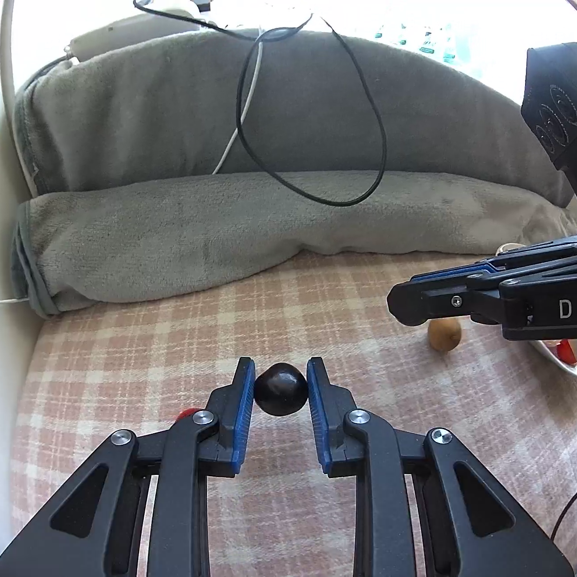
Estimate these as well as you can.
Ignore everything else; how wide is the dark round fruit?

2.4 cm.

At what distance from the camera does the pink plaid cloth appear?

17.0 cm.

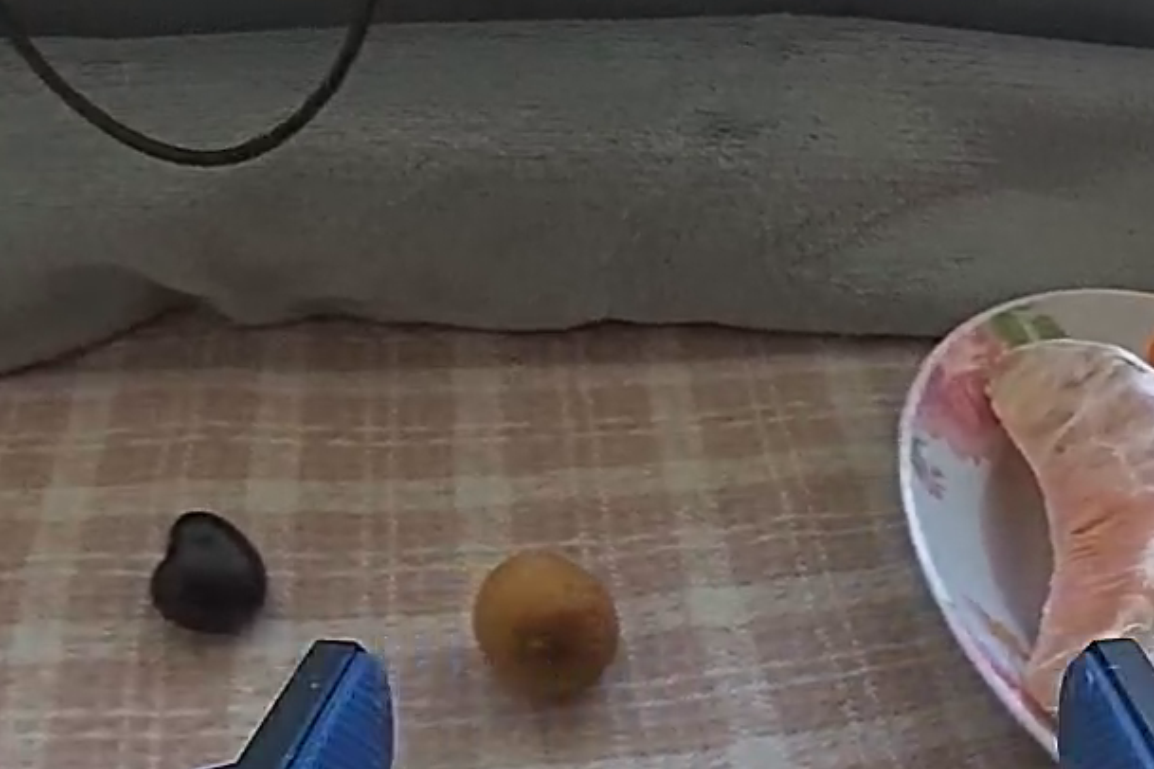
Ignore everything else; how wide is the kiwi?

3.0 cm.

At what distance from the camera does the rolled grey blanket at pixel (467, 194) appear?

26.8 cm.

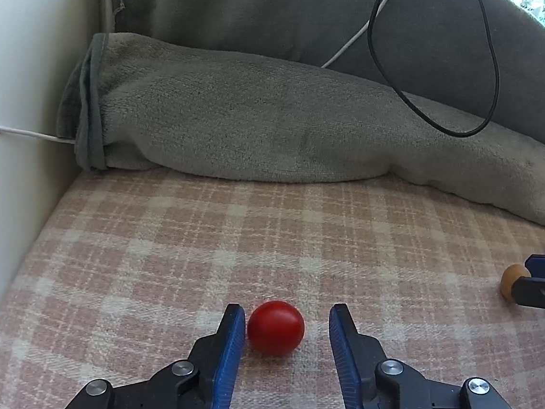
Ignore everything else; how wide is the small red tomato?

2.5 cm.

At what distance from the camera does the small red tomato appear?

12.0 cm.

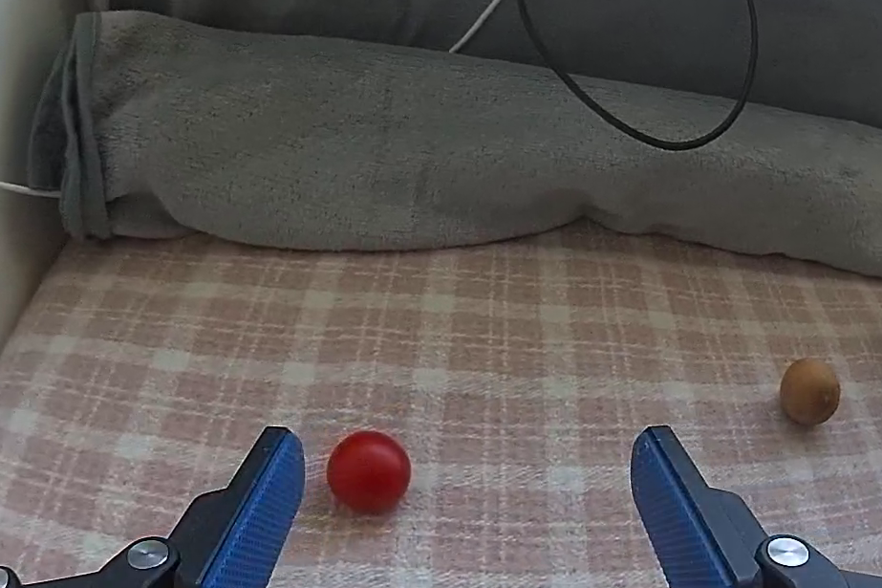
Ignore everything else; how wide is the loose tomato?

2.5 cm.

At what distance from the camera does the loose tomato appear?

16.4 cm.

